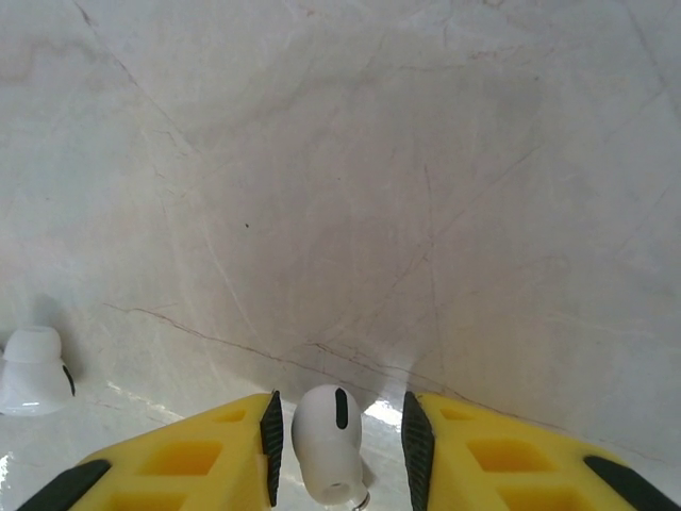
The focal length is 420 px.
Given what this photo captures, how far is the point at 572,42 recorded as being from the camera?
0.214ft

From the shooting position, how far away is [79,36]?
0.085m

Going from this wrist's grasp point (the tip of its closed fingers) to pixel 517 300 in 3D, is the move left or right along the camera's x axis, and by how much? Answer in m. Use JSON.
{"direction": "right", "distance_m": 0.033}

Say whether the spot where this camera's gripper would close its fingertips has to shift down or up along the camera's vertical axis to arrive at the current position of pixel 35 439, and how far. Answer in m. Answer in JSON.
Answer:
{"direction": "down", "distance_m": 0.021}

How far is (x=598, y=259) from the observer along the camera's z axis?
74 mm

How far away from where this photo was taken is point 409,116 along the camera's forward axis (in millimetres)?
75

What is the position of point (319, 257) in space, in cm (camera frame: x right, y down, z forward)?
(-0.3, 0.0, 8.7)

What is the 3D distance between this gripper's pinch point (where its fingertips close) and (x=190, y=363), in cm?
4.0

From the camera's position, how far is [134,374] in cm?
11.0

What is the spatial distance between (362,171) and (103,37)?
6.0cm

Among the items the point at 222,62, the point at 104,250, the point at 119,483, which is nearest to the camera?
the point at 119,483

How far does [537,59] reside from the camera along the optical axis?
67 mm

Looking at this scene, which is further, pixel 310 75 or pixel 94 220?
pixel 94 220

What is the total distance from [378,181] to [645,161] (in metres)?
0.044

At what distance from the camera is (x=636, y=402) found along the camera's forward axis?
8.0 centimetres

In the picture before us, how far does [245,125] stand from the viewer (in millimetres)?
82

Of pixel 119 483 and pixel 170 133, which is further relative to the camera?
pixel 170 133

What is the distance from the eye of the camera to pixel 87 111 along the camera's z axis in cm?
9.0

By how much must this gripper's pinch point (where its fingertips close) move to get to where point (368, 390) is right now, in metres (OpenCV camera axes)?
(0.006, -0.005, 0.001)

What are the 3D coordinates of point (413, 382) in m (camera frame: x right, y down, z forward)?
(0.017, 0.027, 0.090)

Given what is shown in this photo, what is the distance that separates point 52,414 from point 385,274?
0.363 feet

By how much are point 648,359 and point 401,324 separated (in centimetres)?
4.6

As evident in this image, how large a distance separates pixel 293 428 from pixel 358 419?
1.4 centimetres

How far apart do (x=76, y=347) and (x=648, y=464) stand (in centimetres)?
13.7

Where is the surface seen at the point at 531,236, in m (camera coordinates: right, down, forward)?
(0.036, -0.004, 0.075)

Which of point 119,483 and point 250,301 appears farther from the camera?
point 250,301

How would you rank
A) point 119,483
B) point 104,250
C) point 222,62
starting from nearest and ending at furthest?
point 119,483
point 222,62
point 104,250
